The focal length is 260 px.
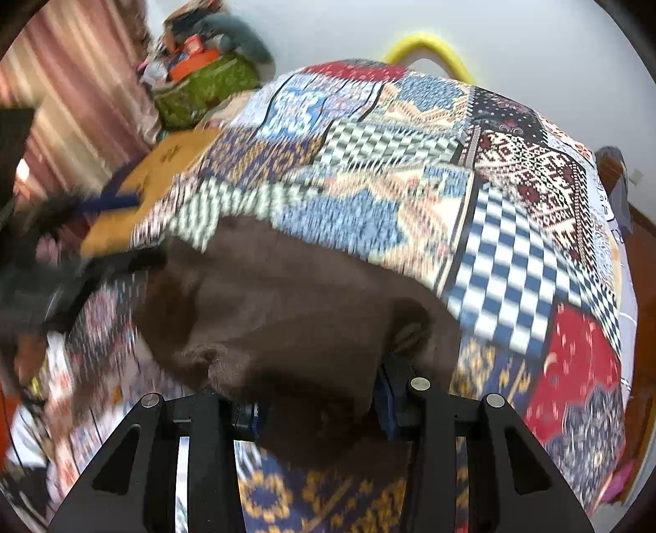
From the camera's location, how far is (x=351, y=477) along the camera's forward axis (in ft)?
0.39

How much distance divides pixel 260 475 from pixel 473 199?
0.920 ft

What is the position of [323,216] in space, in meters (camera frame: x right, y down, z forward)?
(-0.004, -0.051, 0.255)

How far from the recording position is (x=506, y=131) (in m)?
0.30

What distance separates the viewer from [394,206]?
0.23 m

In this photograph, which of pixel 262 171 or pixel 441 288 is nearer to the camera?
pixel 441 288

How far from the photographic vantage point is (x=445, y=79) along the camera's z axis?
376 mm

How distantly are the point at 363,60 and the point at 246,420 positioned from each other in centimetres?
71.2

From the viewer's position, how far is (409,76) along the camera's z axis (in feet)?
1.33

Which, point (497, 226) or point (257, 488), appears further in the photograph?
point (497, 226)

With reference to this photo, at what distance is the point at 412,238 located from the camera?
20.5cm

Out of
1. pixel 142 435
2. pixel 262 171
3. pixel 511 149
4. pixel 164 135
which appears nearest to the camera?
pixel 142 435

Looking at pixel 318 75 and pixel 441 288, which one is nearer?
pixel 441 288

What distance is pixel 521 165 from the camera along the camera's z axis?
0.28 metres

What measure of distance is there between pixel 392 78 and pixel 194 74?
112.8 centimetres

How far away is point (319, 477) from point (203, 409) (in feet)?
0.39

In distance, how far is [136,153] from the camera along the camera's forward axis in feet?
3.85

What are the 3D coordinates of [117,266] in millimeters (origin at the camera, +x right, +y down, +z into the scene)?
(-97, -1, 90)

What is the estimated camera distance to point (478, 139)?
313mm

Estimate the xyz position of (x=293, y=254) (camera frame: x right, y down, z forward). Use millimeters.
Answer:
(-24, -9, 182)

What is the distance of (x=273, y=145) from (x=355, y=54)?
100.6cm

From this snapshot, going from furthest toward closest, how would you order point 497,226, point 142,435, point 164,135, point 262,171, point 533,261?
1. point 164,135
2. point 262,171
3. point 497,226
4. point 533,261
5. point 142,435

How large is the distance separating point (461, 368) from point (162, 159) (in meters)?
0.84
